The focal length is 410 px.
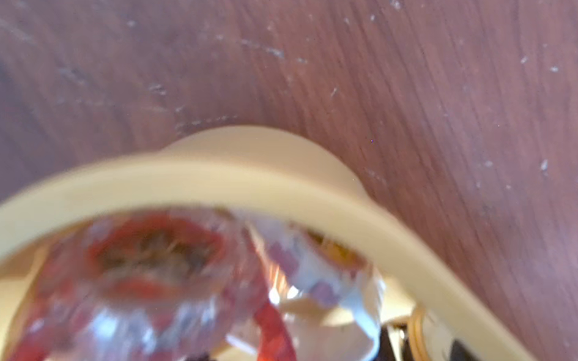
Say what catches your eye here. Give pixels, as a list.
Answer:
- translucent orange watch [149, 282]

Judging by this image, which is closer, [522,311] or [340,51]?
[340,51]

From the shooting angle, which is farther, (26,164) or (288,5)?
(26,164)

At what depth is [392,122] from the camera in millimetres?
119

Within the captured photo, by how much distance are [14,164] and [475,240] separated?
0.469 feet

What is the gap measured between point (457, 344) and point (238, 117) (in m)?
0.079

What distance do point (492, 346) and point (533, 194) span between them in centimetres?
4.9

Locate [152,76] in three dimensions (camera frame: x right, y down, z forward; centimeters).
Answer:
(-3.8, -2.8, 11.9)

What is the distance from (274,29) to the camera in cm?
11.2

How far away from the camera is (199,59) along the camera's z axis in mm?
116

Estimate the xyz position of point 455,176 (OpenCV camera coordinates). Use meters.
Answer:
(0.052, -0.001, 0.124)

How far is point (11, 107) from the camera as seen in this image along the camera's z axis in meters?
0.125

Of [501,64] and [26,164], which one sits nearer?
[501,64]

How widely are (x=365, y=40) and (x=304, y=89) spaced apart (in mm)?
22

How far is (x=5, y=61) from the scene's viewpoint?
12.0 centimetres

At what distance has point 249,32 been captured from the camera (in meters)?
0.113

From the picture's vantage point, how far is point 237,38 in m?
0.113

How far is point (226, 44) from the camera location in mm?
114
